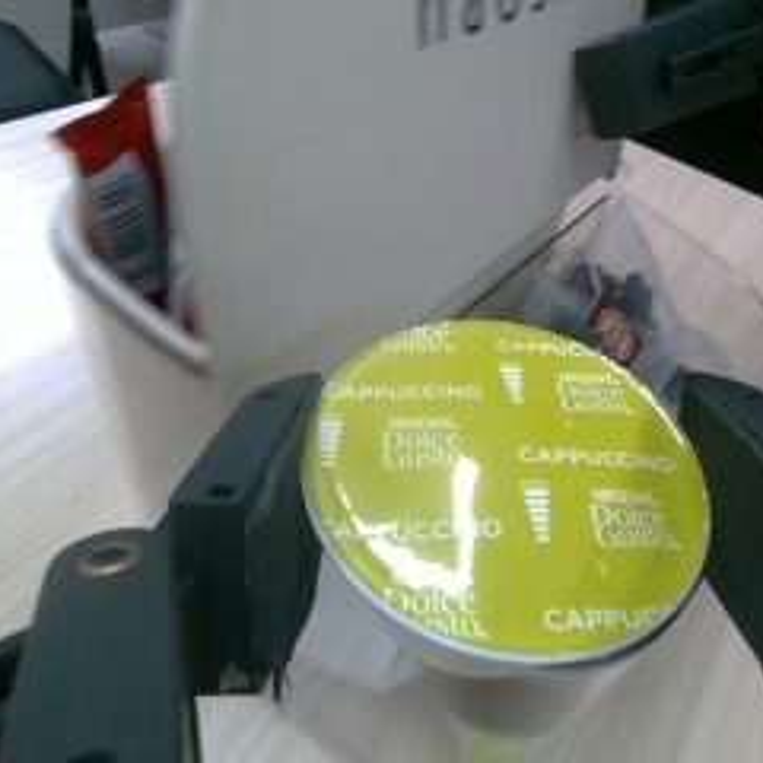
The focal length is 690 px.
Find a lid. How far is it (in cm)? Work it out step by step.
Location: (507, 491)
Endpoints: (306, 442), (707, 542)
Apparent size = sqrt((707 - 306)**2 + (542 - 442)**2) = 413 px
True size ~ 4.8 cm
Distance = focal length * true size / apparent size = 690 * 4.8 / 413 = 8.0 cm
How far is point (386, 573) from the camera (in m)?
0.069
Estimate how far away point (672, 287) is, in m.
0.227
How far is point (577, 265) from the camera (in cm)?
22.3
